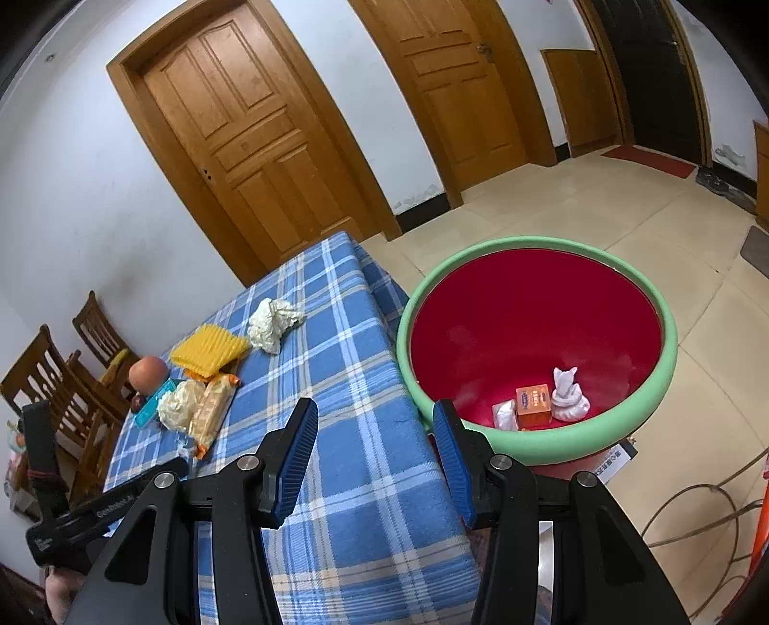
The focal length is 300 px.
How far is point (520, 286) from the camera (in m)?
0.313
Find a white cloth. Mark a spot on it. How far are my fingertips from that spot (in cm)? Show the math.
Where the fingertips would meet: at (380, 410), depth ≈ 12.9 cm
White cloth: at (273, 318), depth ≈ 29.8 cm
Forward = object depth - fingertip depth = 29.8 - 12.9 = 16.9 cm
Right of the fingertips ≈ -11.0 cm
Down from the fingertips ≈ -4.8 cm
Total distance = sqrt(forward^2 + right^2 + down^2) = sqrt(16.9^2 + (-11.0)^2 + (-4.8)^2) = 20.7 cm
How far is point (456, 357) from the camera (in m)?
0.337
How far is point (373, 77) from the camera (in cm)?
114.6
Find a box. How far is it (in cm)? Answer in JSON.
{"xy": [532, 400], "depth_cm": 36.2}
